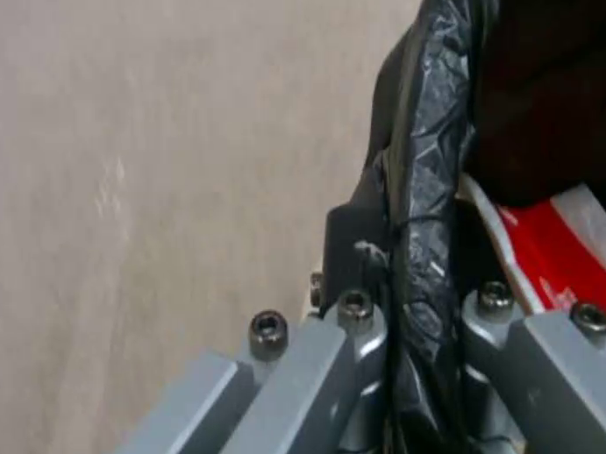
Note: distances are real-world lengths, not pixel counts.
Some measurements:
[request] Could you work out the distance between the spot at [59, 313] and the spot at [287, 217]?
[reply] 26.6 cm
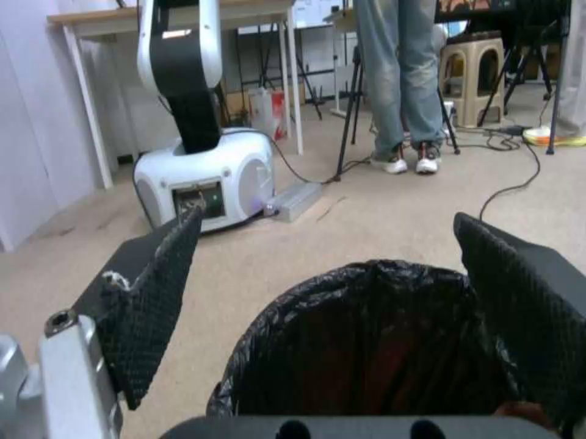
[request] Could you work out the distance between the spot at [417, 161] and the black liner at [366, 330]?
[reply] 119.5 cm
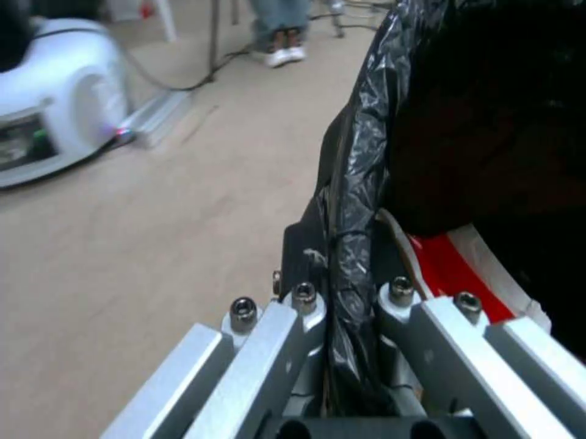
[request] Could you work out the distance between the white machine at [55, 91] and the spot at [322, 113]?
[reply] 75.2 cm
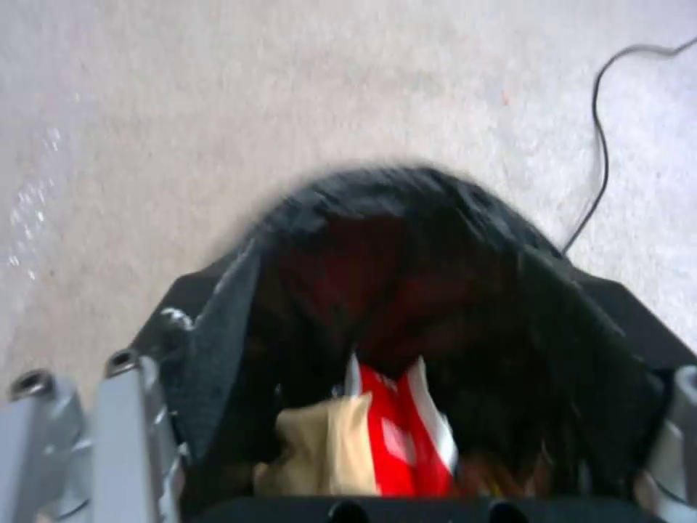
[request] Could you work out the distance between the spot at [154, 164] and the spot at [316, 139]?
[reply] 25.5 cm
